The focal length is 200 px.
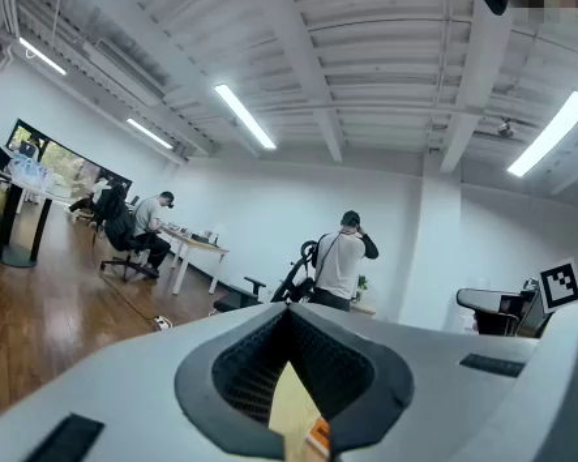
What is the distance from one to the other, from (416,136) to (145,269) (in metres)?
4.021

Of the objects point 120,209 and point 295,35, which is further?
point 120,209

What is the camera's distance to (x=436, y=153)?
7.312 feet

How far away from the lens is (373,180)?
8.758ft

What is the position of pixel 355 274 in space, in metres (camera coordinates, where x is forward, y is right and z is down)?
(1.576, 0.539, 0.366)

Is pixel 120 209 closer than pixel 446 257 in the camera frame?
Yes

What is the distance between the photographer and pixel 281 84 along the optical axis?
198.3 cm

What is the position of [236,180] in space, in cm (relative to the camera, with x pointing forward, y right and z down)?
(369.4, -102.9, -97.0)

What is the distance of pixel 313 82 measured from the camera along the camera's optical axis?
5.163ft

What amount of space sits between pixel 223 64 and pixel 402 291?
363.1 cm

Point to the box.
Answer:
[320,436]

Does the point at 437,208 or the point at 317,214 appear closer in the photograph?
the point at 437,208

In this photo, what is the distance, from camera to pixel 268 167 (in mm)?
3463

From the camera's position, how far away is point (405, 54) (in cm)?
115.0

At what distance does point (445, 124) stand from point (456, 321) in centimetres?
233.6

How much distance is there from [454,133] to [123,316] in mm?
3589

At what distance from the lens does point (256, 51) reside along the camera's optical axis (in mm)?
1560

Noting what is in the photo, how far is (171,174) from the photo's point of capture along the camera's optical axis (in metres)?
4.698
